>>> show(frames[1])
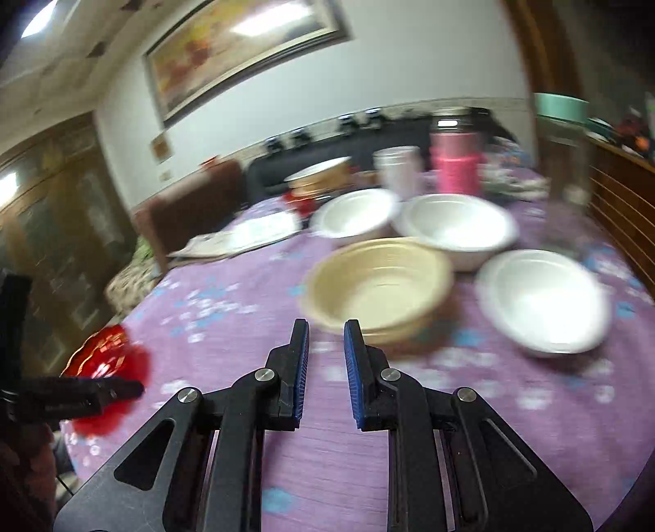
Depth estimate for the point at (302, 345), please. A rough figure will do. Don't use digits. ten centimetres
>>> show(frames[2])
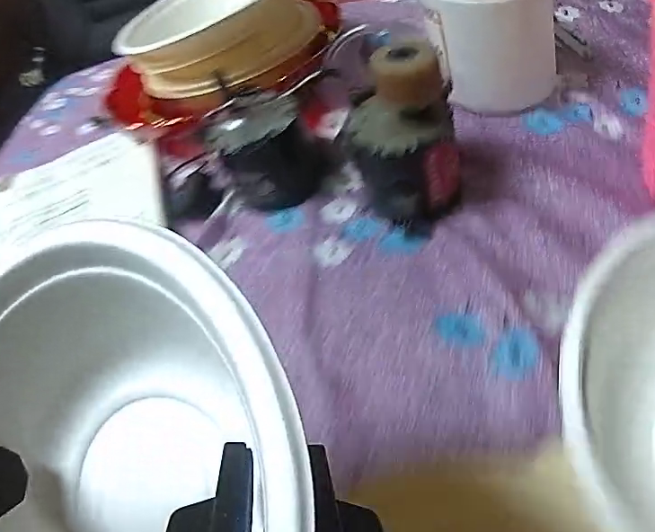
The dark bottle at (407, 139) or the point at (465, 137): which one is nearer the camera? the dark bottle at (407, 139)
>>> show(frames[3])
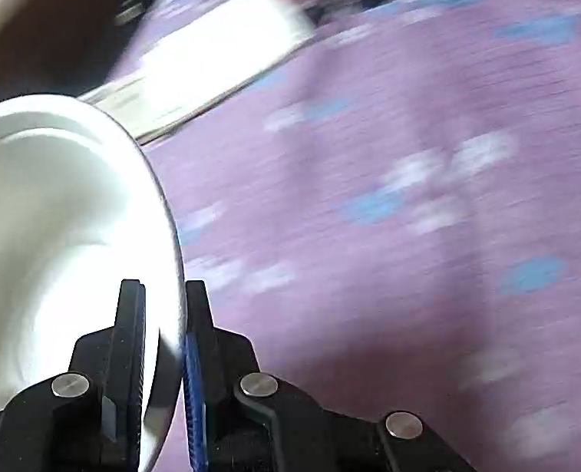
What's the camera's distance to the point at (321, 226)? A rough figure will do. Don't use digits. twenty-eight centimetres
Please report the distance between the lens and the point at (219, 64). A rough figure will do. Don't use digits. forty-three centimetres
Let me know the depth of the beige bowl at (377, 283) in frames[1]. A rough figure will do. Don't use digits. thirty-one centimetres
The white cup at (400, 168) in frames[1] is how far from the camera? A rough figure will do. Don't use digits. forty-eight centimetres
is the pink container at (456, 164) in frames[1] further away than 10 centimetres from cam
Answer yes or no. yes
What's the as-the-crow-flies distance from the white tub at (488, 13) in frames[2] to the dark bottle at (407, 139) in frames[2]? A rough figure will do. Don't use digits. ten centimetres
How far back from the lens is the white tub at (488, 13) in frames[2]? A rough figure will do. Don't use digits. twenty-nine centimetres
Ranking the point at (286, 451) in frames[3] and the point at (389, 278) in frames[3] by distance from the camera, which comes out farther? the point at (389, 278) in frames[3]
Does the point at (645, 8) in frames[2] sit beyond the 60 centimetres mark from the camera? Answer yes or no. no
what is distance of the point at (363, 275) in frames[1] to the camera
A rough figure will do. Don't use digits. thirty-two centimetres
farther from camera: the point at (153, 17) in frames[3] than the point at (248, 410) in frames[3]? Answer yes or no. yes
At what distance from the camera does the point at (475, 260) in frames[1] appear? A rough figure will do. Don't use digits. twenty-five centimetres
